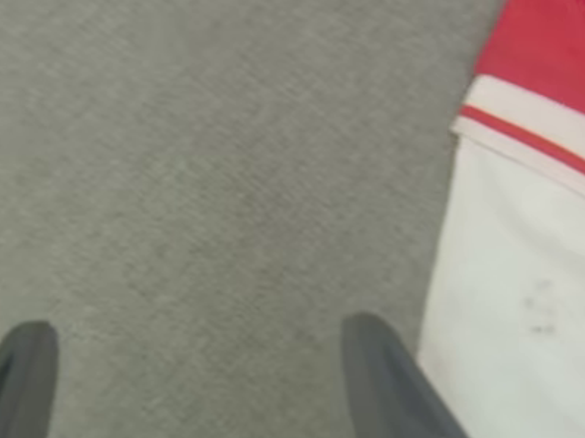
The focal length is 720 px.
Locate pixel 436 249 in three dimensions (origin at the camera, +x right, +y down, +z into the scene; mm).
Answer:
(39, 9, 201)

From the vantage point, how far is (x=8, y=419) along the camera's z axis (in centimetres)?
7.9

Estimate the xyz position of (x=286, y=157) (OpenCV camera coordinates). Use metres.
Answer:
(-0.002, -0.018, 0.215)

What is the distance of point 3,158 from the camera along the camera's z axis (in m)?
0.226

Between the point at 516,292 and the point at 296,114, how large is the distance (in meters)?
0.081

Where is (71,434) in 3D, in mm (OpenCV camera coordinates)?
(-62, 60, 191)

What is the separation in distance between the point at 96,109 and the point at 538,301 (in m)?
0.143

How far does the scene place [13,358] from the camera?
3.50 inches

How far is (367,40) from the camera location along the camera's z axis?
0.742ft

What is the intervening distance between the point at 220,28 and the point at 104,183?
6.2 centimetres

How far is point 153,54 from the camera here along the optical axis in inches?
9.18

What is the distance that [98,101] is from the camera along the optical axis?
22.9cm

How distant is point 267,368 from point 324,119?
76 mm

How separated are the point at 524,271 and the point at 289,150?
74 mm

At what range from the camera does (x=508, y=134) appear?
0.205m

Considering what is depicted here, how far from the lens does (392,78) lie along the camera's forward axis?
0.724ft

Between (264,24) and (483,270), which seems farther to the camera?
(264,24)

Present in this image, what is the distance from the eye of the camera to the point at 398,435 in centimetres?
8.1

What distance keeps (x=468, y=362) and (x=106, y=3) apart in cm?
16.4

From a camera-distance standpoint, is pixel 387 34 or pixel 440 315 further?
pixel 387 34
